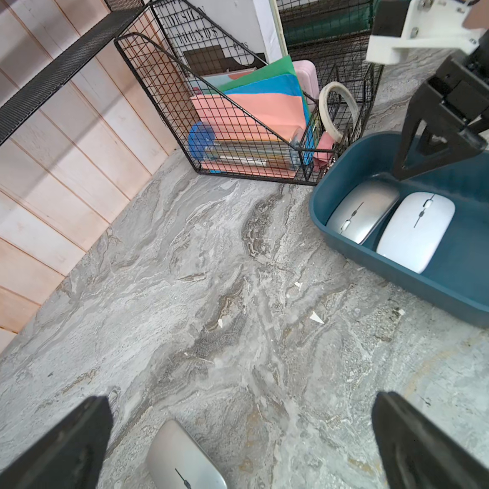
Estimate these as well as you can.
How far apart sideways are the gripper tips and the grey mouse at pixel x=369, y=201, and in what direction? Reply in plain English.
=> The lateral shift required before the jaws line up with the grey mouse at pixel x=369, y=201 is 16.7 centimetres to the right.
Would you say the white mouse at pixel x=419, y=222 is less than 50 centimetres from the gripper's fingertips?
=> Yes
Robot self-check: advance 40 centimetres in gripper direction; still short of the grey mouse at pixel x=369, y=201?
=> No
